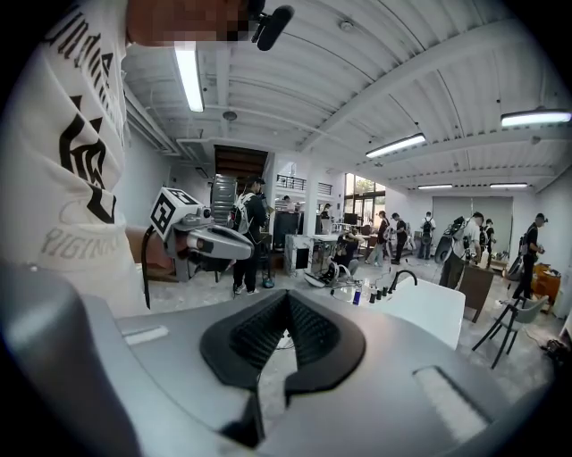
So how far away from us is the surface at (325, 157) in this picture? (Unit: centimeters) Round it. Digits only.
320
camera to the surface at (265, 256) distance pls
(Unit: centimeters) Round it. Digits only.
274
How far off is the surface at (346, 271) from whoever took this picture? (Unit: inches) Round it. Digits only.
90
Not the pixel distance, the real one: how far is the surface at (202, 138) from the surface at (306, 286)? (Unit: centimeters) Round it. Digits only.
350
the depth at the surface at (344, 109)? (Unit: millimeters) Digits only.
1517
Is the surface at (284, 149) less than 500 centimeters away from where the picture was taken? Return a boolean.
True
